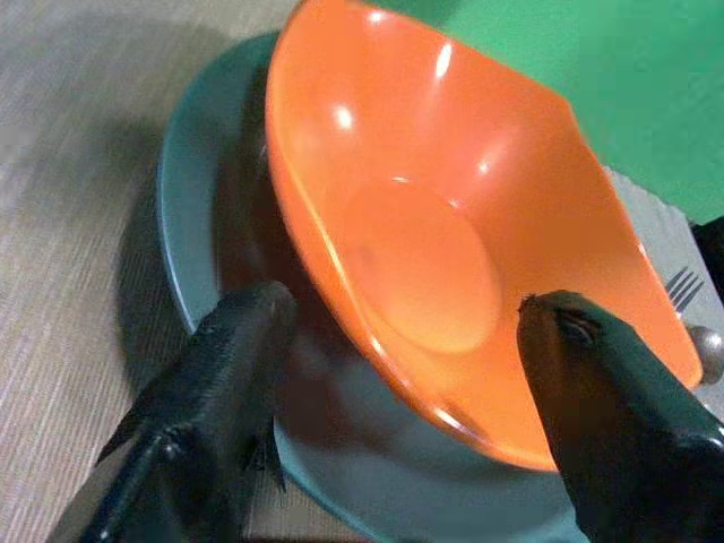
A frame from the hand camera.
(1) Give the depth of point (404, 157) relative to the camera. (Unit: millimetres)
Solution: The camera is 223 millimetres from point (404, 157).
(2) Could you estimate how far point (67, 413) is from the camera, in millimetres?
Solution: 123 millimetres.
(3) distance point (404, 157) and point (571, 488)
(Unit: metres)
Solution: ~0.172 metres
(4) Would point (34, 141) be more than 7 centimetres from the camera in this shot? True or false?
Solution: true
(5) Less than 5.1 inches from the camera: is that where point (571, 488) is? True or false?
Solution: true
